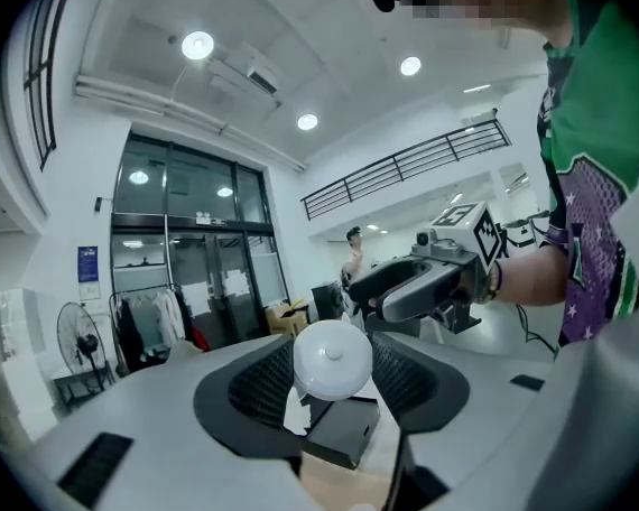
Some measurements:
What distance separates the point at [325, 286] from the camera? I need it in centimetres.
429.0
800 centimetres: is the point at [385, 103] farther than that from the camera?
no
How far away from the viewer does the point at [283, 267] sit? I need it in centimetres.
459.2
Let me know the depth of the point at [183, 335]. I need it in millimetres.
1857
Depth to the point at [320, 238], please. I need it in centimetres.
619.0
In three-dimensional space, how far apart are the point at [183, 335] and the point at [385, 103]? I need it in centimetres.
713.8
